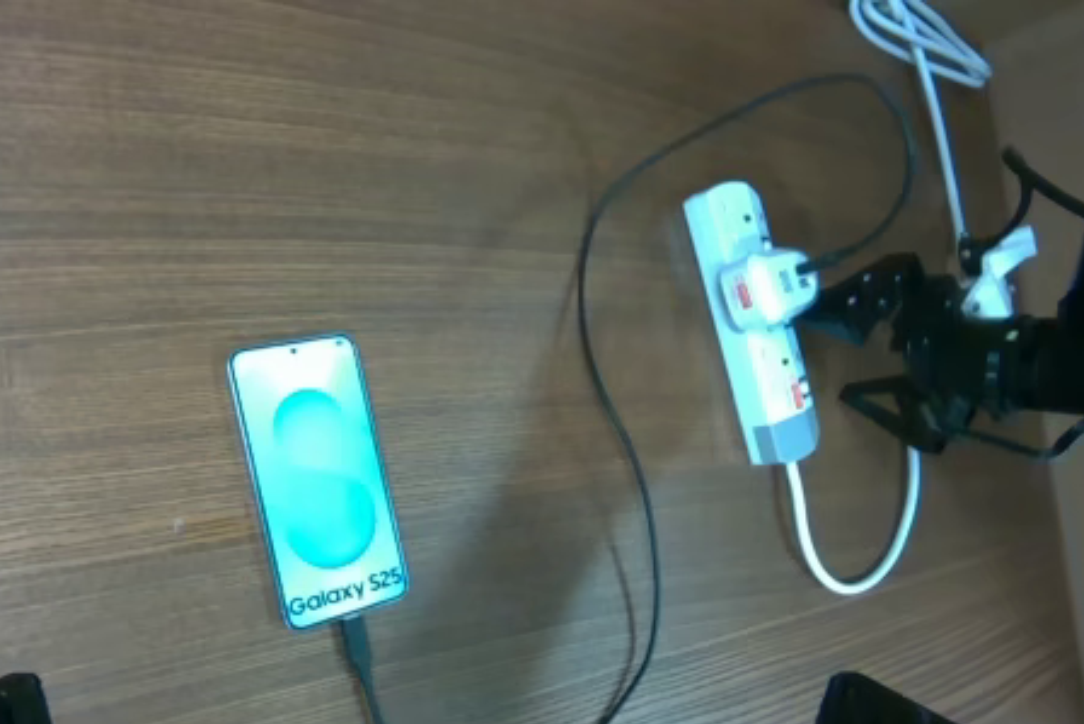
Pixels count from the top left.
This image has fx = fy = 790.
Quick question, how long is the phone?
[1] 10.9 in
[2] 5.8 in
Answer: 2
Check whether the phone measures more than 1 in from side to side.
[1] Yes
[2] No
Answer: 1
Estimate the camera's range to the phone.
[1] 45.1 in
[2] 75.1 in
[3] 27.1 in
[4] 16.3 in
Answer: 4
